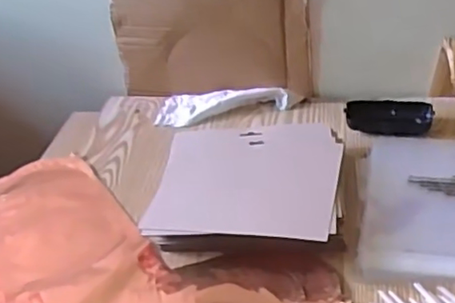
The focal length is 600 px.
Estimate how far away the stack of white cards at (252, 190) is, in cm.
66.2
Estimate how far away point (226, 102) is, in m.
0.825
